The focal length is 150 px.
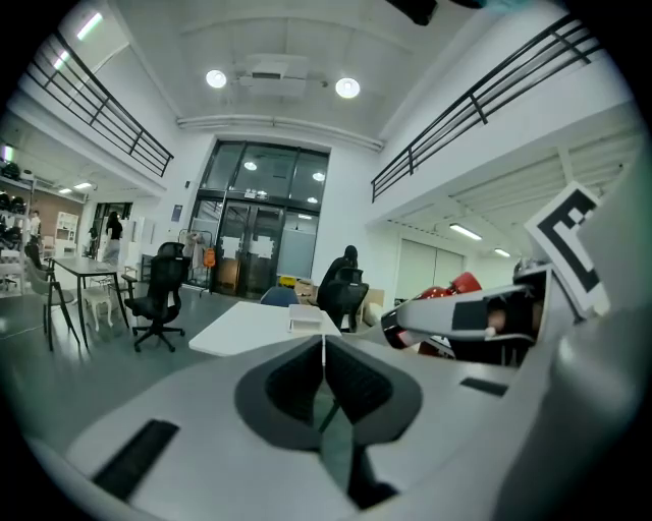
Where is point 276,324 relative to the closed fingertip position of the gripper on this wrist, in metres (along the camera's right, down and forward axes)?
(-0.289, 0.316, 0.723)

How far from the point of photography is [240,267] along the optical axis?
11.535 ft

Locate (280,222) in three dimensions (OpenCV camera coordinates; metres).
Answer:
(-1.118, -0.967, 3.719)

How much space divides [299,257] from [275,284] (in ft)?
2.89

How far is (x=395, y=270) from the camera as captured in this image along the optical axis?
4.05 meters

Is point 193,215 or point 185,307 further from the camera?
point 193,215

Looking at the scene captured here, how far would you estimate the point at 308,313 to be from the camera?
33.56 inches

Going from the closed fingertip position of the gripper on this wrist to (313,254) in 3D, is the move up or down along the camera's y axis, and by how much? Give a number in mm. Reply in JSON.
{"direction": "up", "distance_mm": 201}

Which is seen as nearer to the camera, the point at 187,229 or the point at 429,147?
the point at 429,147

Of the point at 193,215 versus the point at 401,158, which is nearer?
the point at 401,158

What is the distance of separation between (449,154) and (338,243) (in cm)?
285.8

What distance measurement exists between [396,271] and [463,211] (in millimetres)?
2288

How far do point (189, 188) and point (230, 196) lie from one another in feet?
3.74

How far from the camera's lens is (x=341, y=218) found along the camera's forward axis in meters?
3.82

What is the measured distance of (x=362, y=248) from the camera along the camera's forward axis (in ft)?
12.78

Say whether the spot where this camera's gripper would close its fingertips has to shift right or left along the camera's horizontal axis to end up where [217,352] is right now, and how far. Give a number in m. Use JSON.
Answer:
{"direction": "left", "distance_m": 0.397}

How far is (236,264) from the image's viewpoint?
349.8cm

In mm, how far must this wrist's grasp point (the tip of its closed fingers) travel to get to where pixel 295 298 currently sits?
1624

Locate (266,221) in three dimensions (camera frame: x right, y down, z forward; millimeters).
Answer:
(-1473, -991, 3655)

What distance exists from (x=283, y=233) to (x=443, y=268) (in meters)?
5.29

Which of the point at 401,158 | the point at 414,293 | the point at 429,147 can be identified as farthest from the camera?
the point at 414,293

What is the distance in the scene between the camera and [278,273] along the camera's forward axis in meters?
3.73

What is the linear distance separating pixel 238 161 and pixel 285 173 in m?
1.41

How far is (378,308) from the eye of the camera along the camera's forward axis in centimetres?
359.8

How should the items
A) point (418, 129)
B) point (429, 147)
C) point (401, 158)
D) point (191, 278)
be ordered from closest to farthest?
point (429, 147) < point (418, 129) < point (401, 158) < point (191, 278)

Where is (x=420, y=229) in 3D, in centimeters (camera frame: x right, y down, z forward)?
(281.7, -93.0, 409.3)

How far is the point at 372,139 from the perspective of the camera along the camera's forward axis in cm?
345.9
